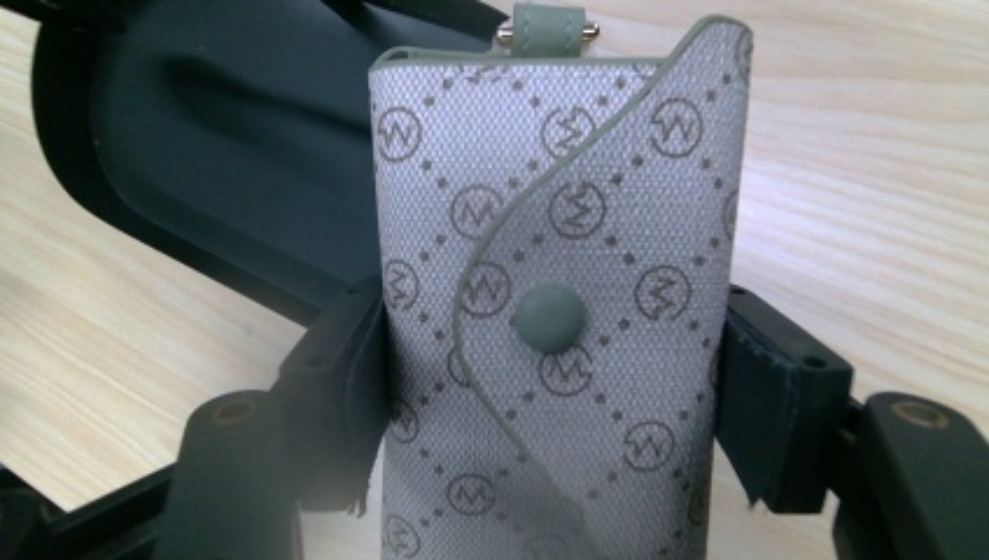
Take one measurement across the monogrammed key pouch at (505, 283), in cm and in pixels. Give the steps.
Real size ≈ 5.3 cm
Endpoints: (383, 283), (726, 283)
Size in the image = 726 - 383 = 343 px
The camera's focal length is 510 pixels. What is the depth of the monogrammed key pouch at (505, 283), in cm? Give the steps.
Distance from the camera = focal length · real size / size in the image = 510 · 5.3 / 343 = 7.9 cm
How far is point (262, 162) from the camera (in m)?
0.26
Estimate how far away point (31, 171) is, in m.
0.30
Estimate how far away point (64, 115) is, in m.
0.27
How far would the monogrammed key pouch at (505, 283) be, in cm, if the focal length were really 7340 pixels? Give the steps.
Distance from the camera = focal length · real size / size in the image = 7340 · 5.3 / 343 = 113.4 cm
